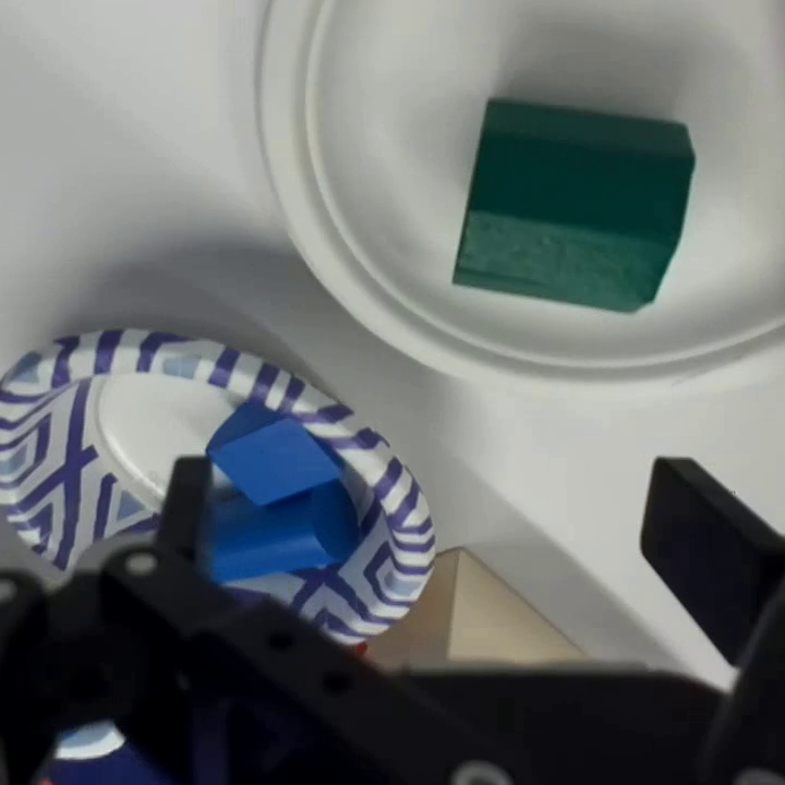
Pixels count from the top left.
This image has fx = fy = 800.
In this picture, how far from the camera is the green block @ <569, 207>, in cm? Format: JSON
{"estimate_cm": 16.2}
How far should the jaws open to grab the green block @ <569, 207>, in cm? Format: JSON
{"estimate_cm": 4.2}
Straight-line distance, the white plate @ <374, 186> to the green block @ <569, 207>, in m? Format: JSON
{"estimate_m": 0.051}
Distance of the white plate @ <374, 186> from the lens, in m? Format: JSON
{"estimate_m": 0.196}
